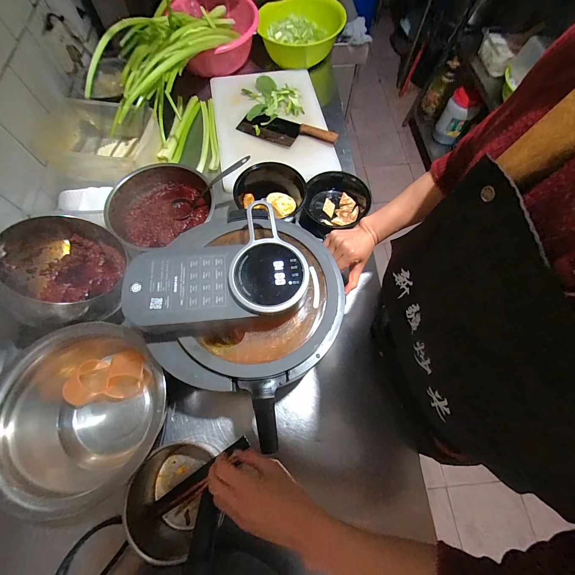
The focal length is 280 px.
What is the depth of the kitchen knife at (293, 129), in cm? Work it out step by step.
Opposite edges: (240, 121), (334, 144)
Real size across the view ≈ 28.2 cm
Size in pixels = sqrt((334 - 240)^2 + (144 - 121)^2) = 97 px
Distance = focal length * real size / size in pixels = 280 * 28.2 / 97 = 81.4 cm
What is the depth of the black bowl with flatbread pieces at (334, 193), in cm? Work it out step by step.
Opposite edges: (304, 203), (371, 202)
Real size across the view ≈ 17.2 cm
Size in pixels = sqrt((371 - 304)^2 + (203 - 202)^2) = 67 px
Distance = focal length * real size / size in pixels = 280 * 17.2 / 67 = 71.9 cm
